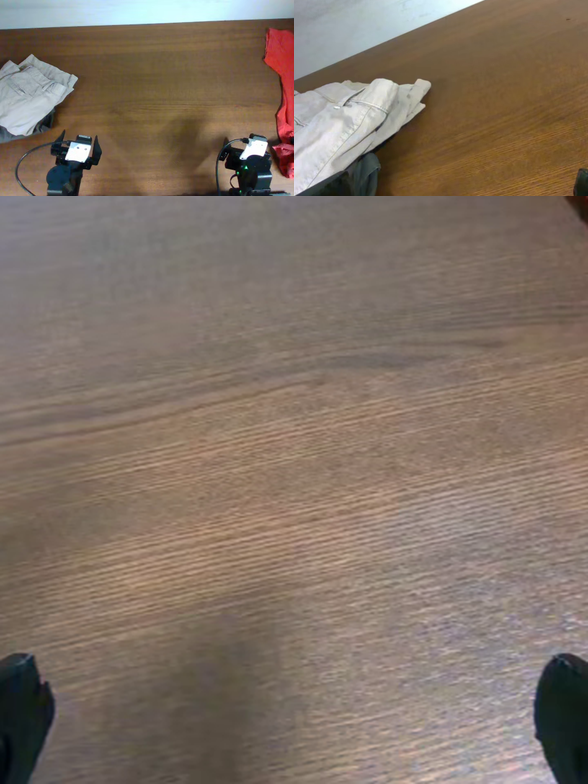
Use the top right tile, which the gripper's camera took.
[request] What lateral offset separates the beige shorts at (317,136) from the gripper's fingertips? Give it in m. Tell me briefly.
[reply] Probably 0.160 meters to the left.
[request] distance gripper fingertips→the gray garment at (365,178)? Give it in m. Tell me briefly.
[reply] Distance is 0.213 meters.
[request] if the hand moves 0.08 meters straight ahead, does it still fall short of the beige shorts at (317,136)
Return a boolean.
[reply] True
